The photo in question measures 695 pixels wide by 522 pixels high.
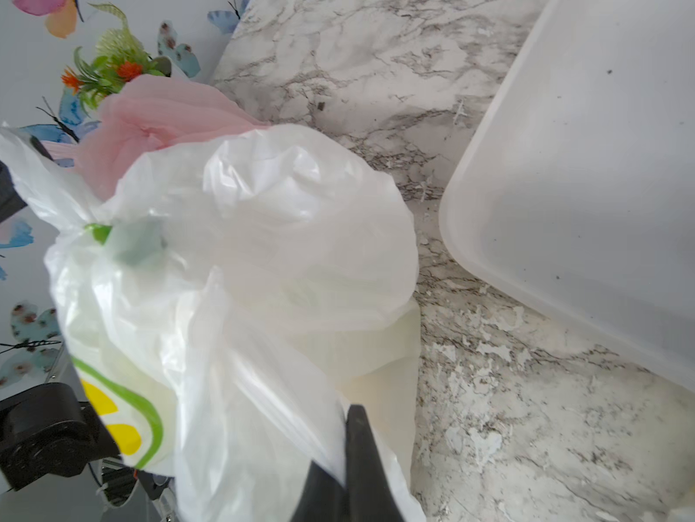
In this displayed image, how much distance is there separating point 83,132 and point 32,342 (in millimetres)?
373

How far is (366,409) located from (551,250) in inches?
7.91

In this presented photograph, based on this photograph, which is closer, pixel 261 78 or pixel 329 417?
pixel 329 417

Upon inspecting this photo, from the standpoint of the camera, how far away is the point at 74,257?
93 mm

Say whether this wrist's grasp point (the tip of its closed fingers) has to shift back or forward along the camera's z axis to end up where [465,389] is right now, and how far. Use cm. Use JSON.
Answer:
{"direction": "forward", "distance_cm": 16.7}

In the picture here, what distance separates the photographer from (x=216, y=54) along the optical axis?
0.628m

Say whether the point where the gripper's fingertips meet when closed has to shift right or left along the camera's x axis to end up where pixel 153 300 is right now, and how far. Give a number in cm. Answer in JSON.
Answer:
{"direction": "left", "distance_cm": 5.9}

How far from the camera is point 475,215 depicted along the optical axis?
11.58 inches

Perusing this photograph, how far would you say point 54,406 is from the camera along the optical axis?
31.1 cm

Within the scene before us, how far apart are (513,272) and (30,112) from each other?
27.97 inches

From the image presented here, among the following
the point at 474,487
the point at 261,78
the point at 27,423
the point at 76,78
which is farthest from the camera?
the point at 261,78

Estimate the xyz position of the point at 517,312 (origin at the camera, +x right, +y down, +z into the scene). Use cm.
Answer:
(14.8, 4.2, 26.1)

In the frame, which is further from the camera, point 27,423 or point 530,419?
point 27,423

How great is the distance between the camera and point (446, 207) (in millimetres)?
234

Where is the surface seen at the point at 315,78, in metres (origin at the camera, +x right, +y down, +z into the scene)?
(-0.050, -0.263, 0.448)

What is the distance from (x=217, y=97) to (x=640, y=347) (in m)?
0.494

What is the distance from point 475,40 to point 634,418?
1.229 ft

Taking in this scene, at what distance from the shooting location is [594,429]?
8.76 inches

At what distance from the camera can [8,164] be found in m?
0.108

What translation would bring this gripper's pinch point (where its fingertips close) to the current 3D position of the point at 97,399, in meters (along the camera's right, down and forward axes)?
(-0.085, -0.005, 0.003)

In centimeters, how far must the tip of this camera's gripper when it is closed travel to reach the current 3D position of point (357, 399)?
14.2

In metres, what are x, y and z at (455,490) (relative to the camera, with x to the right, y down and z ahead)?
(0.089, 0.178, 0.247)

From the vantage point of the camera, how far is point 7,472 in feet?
0.872

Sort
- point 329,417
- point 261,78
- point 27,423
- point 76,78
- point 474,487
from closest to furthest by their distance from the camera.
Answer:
point 329,417
point 474,487
point 27,423
point 76,78
point 261,78

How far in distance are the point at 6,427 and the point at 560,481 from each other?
50.5cm

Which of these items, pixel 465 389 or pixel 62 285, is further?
pixel 465 389

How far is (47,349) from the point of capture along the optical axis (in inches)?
21.25
